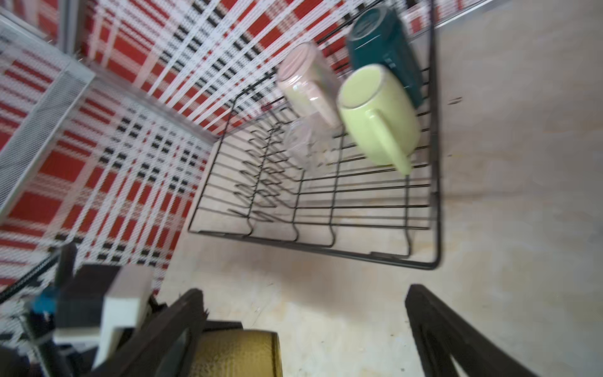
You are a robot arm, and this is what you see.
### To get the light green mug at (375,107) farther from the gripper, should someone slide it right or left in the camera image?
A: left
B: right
B

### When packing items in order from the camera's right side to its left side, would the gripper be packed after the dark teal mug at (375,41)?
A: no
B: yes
B

